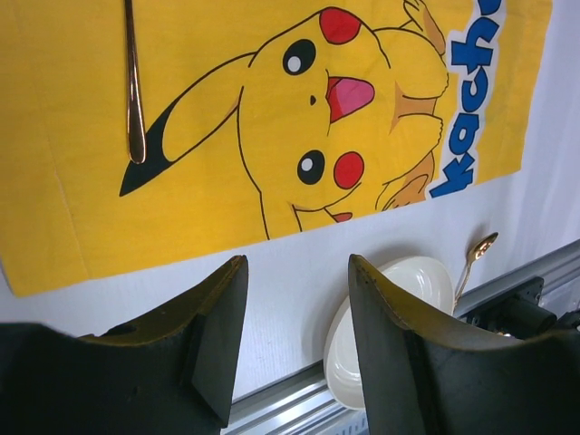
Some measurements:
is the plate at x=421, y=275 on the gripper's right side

yes

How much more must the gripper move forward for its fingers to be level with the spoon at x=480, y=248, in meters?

Around 0.197 m to go.

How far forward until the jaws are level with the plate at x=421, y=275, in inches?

That'd be 5.7 in.

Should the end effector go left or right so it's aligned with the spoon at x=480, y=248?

Looks like right.

